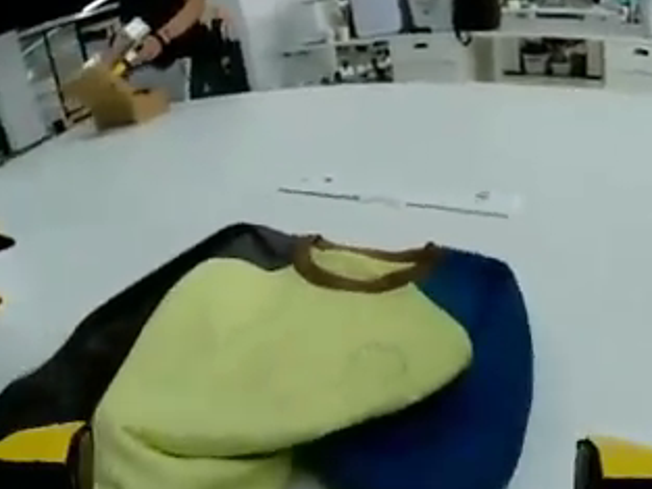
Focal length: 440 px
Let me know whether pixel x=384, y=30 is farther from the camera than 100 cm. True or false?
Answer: True.
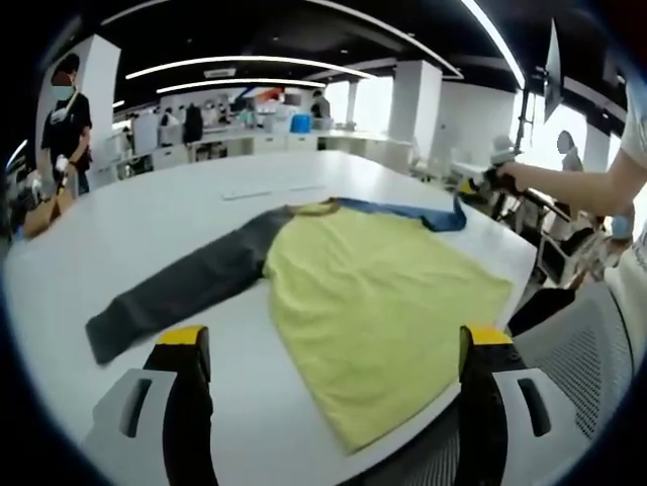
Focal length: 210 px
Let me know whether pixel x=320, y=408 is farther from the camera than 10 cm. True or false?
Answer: True.
